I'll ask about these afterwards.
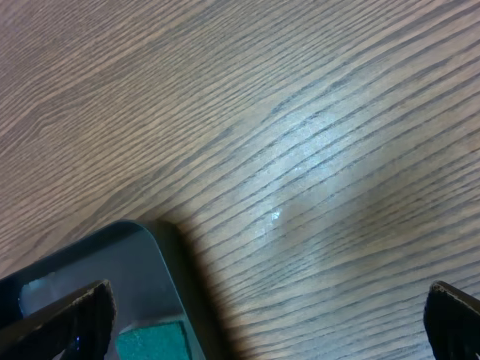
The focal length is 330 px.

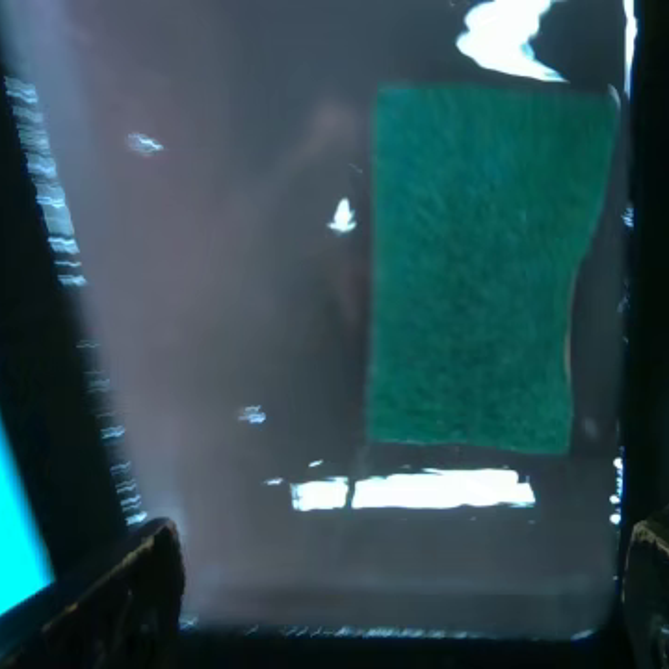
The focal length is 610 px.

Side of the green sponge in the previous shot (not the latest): left.
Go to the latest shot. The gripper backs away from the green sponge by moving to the left.
